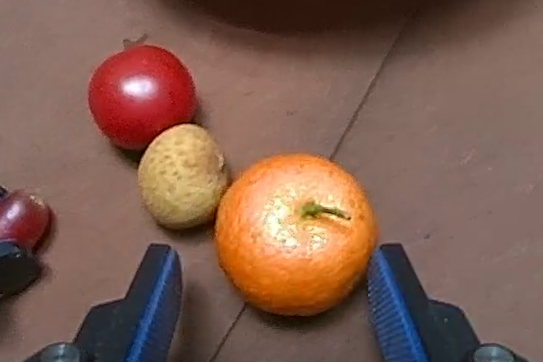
- If this photo were printed across a two-page spread, which page would the pale rough-skinned lychee be on, left or right?
= left
- Along the camera's left-right direction, which way would the orange @ 296,234 have to move to get closer to the pale rough-skinned lychee: right or left?
= left
- If a scanner swept across the photo starting from its right edge, which would it reach first, the orange @ 296,234 or the red tomato @ 141,97?
= the orange
- Cropping in from just one edge, from which edge, bottom or top, would the pale rough-skinned lychee survive longer than the red tomato @ 141,97?
= top
- If this image loads line by line from the bottom up, which of the pale rough-skinned lychee or the red tomato @ 141,97 appears on screen first?
= the pale rough-skinned lychee
- Looking at this photo's reflection in a mirror, which side of the picture is the red tomato @ 141,97 on, left or right?
= right
